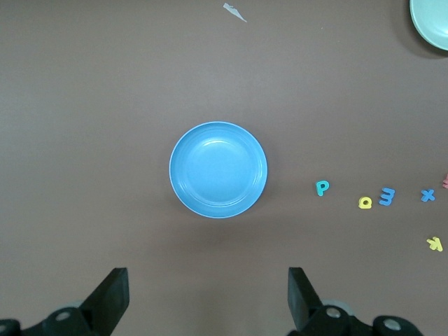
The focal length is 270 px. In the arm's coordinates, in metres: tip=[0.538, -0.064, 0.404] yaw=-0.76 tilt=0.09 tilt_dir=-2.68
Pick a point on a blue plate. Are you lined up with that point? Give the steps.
Blue plate: at (218, 164)
Spot straight below the gripper: (227, 166)
Offset right in the picture ≈ -0.018 m
Offset up in the picture ≈ 0.005 m
Picture right, in the arm's axes = (cos(yaw), sin(yaw)) = (cos(-0.76), sin(-0.76)) = (0.725, -0.689)
Picture up, in the arm's axes = (-sin(yaw), cos(yaw)) = (0.689, 0.725)
Move = offset right × picture right + offset up × picture up = -0.018 × (0.725, -0.689) + 0.005 × (0.689, 0.725) = (-0.010, 0.016) m
Goal = tip + move = (0.538, -0.064) + (-0.010, 0.016) = (0.528, -0.048) m
Length of the move = √((-0.010)² + 0.016²) = 0.019 m
Lined up (within 0.02 m)? 0.019 < 0.02, so yes
